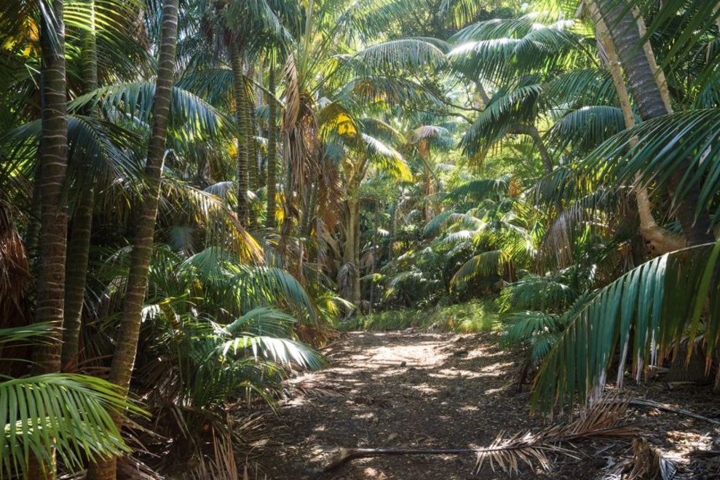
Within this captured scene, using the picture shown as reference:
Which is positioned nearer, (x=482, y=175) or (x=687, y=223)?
(x=687, y=223)

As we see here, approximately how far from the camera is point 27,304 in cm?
391

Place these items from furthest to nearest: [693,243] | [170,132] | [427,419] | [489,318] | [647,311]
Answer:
1. [489,318]
2. [427,419]
3. [170,132]
4. [693,243]
5. [647,311]

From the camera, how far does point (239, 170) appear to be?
24.8 ft

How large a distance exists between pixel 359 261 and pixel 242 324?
61.7 feet

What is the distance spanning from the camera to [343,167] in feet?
54.5

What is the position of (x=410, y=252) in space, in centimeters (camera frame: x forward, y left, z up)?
(2167, -215, -52)

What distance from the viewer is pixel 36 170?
364 cm

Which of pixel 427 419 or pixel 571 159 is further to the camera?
pixel 571 159

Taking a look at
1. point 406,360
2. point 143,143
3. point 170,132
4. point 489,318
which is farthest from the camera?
point 489,318

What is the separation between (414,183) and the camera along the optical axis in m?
22.9

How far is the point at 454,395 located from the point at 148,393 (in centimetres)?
382

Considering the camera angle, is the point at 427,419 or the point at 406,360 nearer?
the point at 427,419

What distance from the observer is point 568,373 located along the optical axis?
7.40 feet

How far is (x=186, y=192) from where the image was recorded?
4.07 metres

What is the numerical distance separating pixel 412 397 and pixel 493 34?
20.3ft

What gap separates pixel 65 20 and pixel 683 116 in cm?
407

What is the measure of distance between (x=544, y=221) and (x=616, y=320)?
5.86 m

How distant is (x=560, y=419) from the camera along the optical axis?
15.6 ft

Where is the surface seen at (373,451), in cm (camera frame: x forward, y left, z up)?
(448, -12, -185)

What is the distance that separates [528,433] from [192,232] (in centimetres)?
424

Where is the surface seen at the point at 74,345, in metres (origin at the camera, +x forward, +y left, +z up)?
(3.41, 1.87, -0.69)

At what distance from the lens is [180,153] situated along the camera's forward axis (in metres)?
6.64
